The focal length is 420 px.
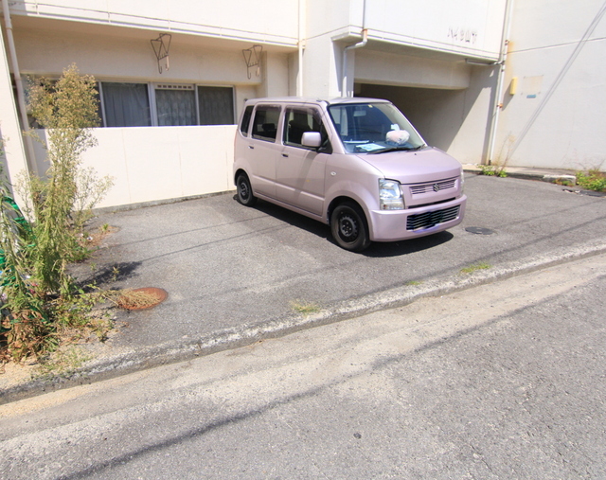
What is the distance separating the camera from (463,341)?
3859mm

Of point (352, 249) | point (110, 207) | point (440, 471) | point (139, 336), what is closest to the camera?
point (440, 471)

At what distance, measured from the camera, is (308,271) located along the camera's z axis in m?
5.32

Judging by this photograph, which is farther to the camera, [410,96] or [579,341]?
[410,96]

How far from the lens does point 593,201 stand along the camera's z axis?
8938 mm

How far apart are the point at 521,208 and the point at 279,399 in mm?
7095

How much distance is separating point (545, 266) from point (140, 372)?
5138 millimetres

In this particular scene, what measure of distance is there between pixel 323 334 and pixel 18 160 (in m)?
6.01

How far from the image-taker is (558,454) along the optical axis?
2559 mm

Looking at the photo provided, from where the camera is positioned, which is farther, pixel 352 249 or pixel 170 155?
pixel 170 155

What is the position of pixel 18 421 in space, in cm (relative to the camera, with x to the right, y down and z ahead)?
(-198, 127, 292)

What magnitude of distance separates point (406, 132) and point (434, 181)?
1.16 metres

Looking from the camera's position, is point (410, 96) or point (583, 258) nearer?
point (583, 258)

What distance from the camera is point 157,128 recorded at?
8359 mm

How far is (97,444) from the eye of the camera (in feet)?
8.81

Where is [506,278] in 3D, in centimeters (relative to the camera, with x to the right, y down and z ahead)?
(257, 49, 530)

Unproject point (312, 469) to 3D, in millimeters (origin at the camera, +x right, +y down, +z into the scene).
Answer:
(59, 1356, 2477)

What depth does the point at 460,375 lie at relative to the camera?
336 centimetres

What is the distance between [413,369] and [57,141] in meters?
3.84

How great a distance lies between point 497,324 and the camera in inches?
163

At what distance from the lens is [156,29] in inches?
332

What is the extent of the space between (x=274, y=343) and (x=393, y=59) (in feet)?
32.0

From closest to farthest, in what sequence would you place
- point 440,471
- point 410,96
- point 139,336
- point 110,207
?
point 440,471, point 139,336, point 110,207, point 410,96
